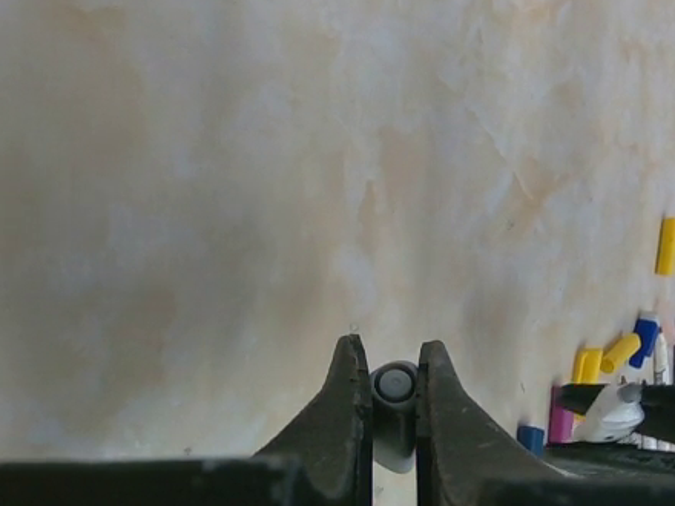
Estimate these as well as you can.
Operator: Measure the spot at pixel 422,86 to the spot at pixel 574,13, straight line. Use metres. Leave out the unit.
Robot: 0.125
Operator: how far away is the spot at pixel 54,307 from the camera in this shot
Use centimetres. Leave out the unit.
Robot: 12.8
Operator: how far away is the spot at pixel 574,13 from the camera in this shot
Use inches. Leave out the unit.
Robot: 10.9
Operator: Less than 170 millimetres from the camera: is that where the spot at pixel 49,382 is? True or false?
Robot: True.
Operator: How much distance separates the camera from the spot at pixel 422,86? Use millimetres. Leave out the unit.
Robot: 203
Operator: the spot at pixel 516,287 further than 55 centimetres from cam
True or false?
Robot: False.
